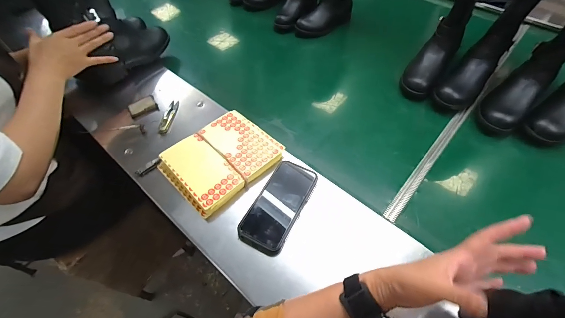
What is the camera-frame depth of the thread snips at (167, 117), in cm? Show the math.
Opposite edges: (177, 100), (160, 134)
True size parallel to the image plane ≈ 8.4 cm
Apparent size = √((177 - 160)² + (134 - 100)²) = 38 px
Focal length ≈ 280 px
Distance = focal length · true size / apparent size = 280 · 8.4 / 38 = 61.9 cm
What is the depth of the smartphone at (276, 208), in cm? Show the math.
Opposite edges: (299, 165), (254, 248)
True size parallel to the image plane ≈ 16.2 cm
Apparent size = √((299 - 254)² + (248 - 165)²) = 94 px
Distance = focal length · true size / apparent size = 280 · 16.2 / 94 = 48.3 cm
